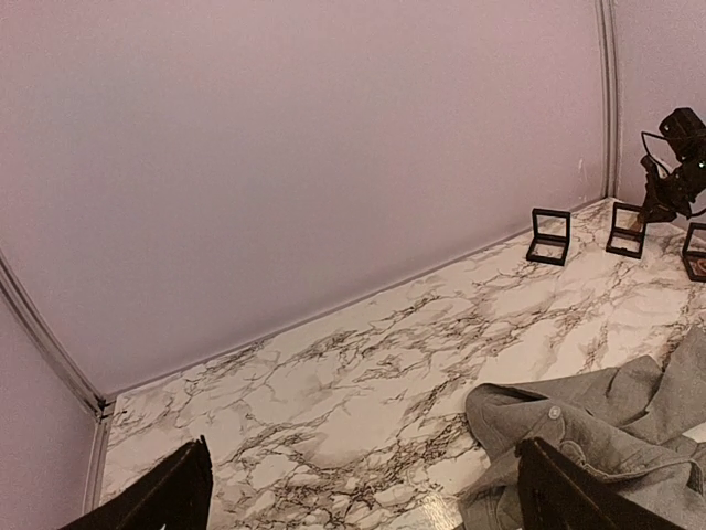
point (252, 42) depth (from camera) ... 41.9 centimeters
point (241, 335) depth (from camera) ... 60.0 centimeters
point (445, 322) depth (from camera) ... 52.6 centimeters
